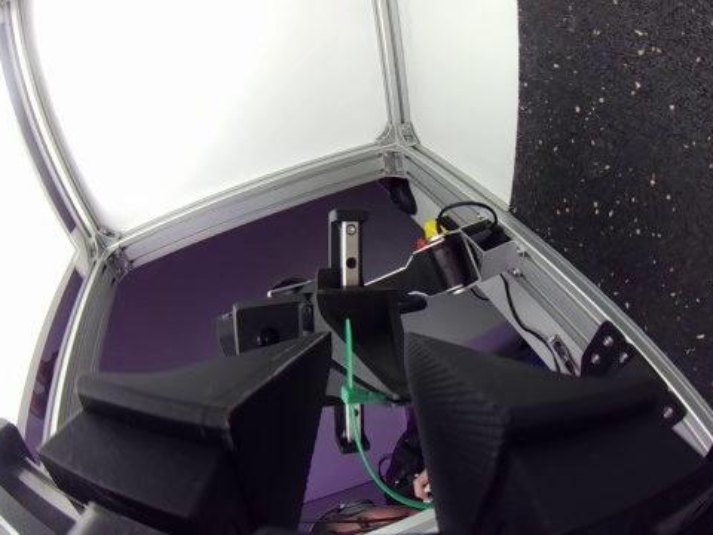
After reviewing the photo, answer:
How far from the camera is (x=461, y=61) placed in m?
0.43

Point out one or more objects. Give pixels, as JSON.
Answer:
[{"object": "tie", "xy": [355, 390]}]

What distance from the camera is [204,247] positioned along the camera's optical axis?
2106 mm

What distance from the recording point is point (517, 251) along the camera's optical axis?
43.5 cm

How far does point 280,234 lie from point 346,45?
5.247 feet

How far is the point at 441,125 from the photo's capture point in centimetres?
58.0

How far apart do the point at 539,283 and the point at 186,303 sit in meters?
1.87

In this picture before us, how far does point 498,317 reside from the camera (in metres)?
1.52

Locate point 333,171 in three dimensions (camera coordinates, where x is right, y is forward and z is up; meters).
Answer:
(-0.051, 0.715, 0.208)

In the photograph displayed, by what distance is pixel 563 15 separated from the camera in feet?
0.72

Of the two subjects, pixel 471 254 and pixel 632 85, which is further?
pixel 471 254

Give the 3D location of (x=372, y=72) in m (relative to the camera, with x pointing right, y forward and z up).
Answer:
(0.030, 0.635, 0.416)

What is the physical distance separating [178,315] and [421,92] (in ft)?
5.71

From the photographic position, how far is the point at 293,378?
75mm

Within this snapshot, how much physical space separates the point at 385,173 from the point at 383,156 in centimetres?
4.1

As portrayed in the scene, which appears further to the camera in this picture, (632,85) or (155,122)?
(155,122)

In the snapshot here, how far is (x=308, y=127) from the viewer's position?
67.0cm

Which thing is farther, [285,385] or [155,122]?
[155,122]
